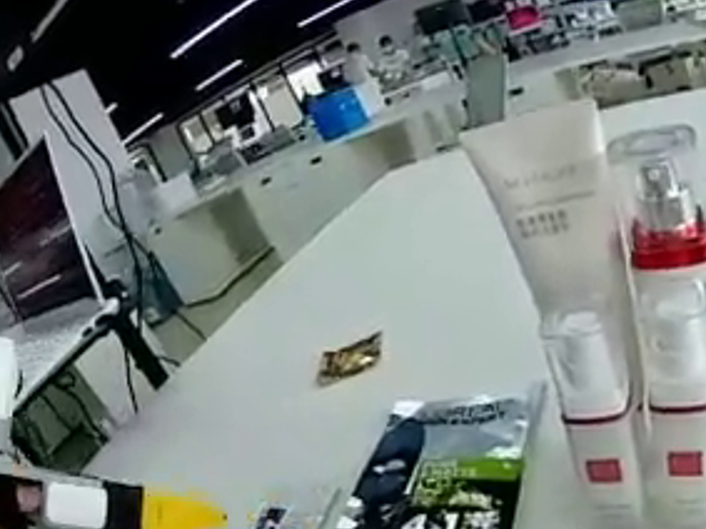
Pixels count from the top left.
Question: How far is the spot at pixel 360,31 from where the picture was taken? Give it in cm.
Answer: approximately 559.8 centimeters

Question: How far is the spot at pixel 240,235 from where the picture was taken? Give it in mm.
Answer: approximately 4026 millimeters

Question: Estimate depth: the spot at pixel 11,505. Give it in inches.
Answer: approximately 7.6 inches

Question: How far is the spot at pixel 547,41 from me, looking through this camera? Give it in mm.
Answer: approximately 4523 millimeters

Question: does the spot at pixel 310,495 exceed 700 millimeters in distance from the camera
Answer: no

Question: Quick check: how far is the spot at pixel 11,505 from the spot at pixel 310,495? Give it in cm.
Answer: approximately 20.5 centimeters

